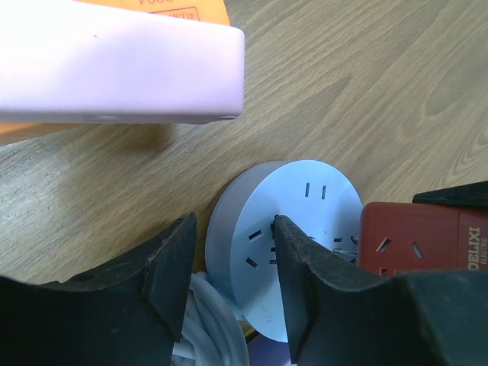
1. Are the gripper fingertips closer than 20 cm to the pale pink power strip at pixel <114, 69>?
Yes.
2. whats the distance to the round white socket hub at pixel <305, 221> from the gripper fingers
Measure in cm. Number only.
4.0
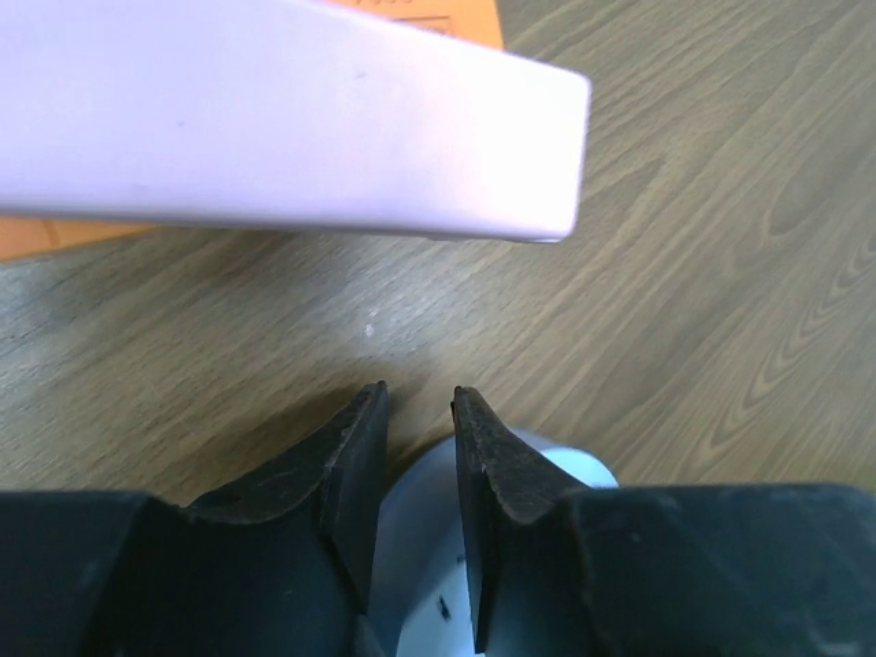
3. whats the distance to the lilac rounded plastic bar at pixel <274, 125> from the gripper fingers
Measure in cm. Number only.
9.7
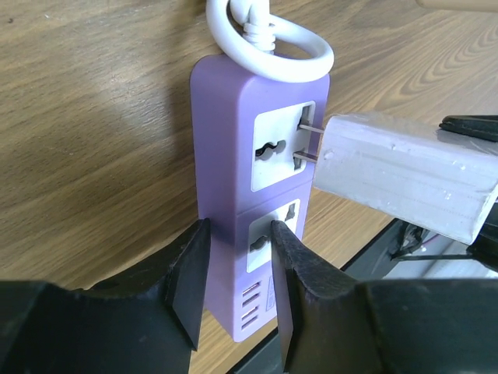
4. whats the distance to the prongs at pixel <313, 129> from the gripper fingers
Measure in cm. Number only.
5.7
